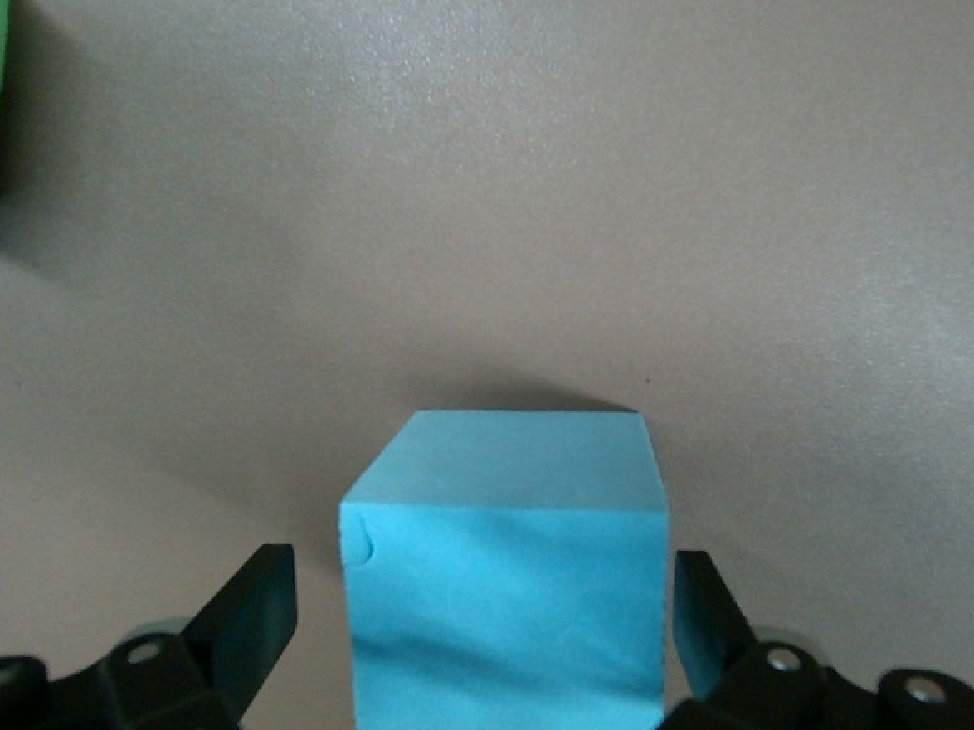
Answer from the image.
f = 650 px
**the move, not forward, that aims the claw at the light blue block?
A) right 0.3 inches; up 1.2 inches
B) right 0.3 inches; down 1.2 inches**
A

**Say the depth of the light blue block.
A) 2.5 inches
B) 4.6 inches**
B

